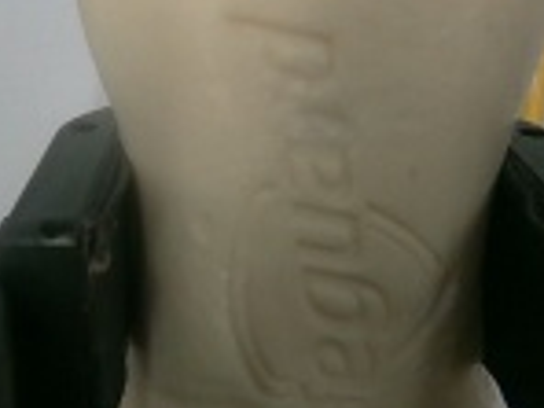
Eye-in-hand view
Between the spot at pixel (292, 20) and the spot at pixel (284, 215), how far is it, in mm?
roughly 17 mm

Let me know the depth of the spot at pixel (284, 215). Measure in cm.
That's 6.8 cm.

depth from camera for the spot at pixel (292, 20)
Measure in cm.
6.2 cm, roughly.

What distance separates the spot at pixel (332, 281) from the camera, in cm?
Roughly 7.1 cm.

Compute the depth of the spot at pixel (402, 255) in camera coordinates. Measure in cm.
That's 7.1 cm.

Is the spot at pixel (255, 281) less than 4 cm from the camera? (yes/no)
no

